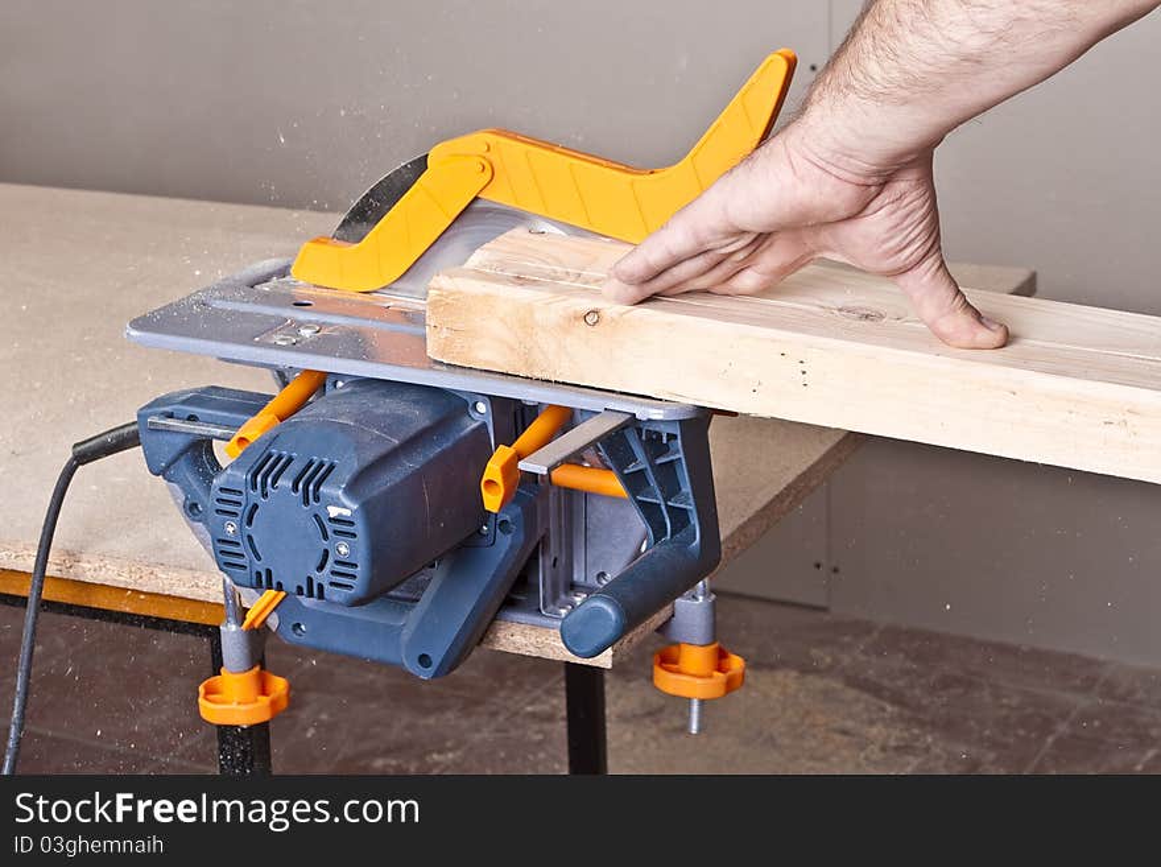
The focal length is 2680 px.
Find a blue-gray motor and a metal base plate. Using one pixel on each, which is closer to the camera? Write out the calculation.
Blue-gray motor: pixel (351, 494), depth ≈ 131.4 cm
Metal base plate: pixel (345, 339), depth ≈ 144.6 cm
Compare the depths: 131.4 < 144.6
Answer: blue-gray motor
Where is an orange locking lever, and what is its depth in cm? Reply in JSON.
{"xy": [277, 409], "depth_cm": 142.5}
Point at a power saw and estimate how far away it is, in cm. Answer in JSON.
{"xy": [434, 441], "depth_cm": 137.4}
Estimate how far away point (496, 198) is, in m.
1.478
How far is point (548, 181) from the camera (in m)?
1.467
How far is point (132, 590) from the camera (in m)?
1.538
